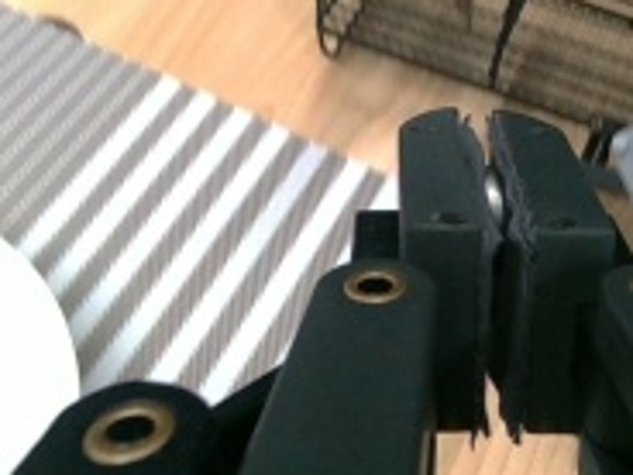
What's farther from the viewpoint: pixel x=510, y=290 or pixel x=304, y=387? -> pixel x=510, y=290
What's the depth to pixel x=273, y=91? -> 40.3 cm
Can you estimate how far pixel x=342, y=314 is from pixel x=559, y=287? -> 2.7 cm
Compared with pixel x=67, y=87, is pixel x=559, y=287 farther from the camera? -> no
Does pixel x=538, y=170 fall at a range of less than 7 cm from the camera? -> no
